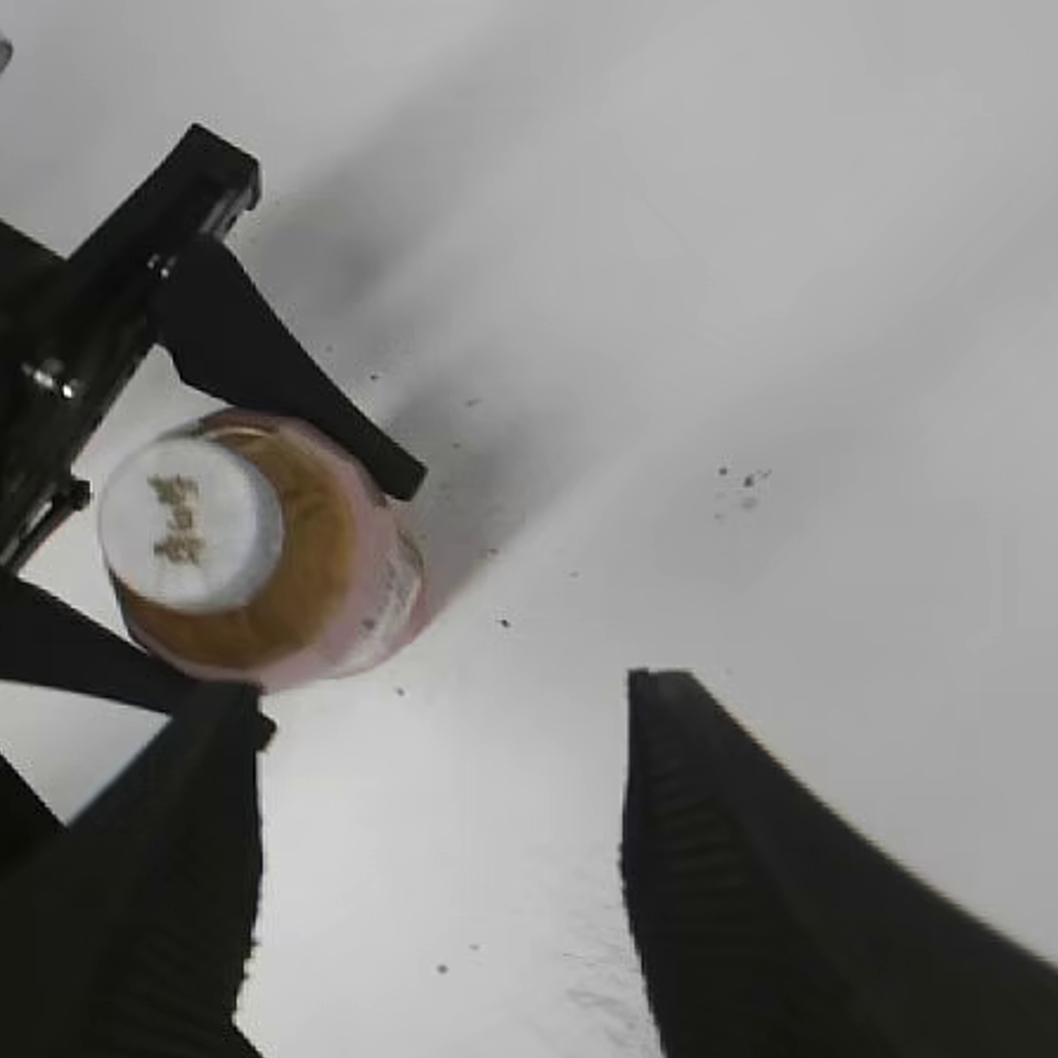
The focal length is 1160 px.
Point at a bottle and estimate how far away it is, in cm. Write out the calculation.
Location: (344, 595)
Edge pixels: (203, 416), (309, 682)
Apparent span = sqrt((309 - 203)^2 + (682 - 416)^2) = 286 px
Actual span: about 5.9 cm
Depth = focal length * actual span / apparent span = 1160 * 5.9 / 286 = 23.9 cm
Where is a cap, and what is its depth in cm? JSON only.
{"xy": [190, 521], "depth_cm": 19.7}
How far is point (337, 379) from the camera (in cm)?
41.8
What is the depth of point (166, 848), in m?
0.09
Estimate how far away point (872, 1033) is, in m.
0.06
